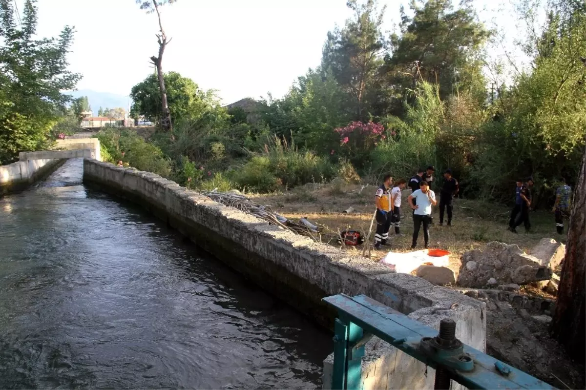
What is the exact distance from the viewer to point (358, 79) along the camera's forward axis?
24.1 meters

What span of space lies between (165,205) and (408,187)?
707 centimetres

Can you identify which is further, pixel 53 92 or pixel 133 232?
pixel 53 92

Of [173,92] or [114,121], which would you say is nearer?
[173,92]

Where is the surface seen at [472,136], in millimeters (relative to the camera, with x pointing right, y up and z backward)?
(5102, 1652, -12953)

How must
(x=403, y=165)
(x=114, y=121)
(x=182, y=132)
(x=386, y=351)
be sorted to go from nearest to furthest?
(x=386, y=351), (x=403, y=165), (x=182, y=132), (x=114, y=121)

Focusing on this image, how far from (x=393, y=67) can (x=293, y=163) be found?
9306 mm

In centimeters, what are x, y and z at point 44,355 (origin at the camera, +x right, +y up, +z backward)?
(-262, -169, -481)

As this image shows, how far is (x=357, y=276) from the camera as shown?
4.78m

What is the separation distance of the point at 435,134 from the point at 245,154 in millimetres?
9682

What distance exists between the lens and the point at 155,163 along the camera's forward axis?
730 inches

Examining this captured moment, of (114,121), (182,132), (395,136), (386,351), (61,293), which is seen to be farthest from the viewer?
(114,121)

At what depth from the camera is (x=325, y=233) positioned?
29.1 ft

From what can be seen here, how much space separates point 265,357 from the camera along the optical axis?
4883 mm

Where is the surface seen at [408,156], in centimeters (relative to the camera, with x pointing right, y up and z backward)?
(364, 119, -1429)

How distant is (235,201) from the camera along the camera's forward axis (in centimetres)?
949

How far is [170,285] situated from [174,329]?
4.95ft

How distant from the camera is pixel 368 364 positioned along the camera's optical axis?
9.05 feet

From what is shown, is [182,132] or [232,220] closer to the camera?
[232,220]

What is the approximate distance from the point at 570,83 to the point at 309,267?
7966 millimetres

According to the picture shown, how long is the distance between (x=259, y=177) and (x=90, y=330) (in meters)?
10.5

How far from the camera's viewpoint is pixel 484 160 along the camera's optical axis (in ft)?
37.9

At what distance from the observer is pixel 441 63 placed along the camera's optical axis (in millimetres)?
21531
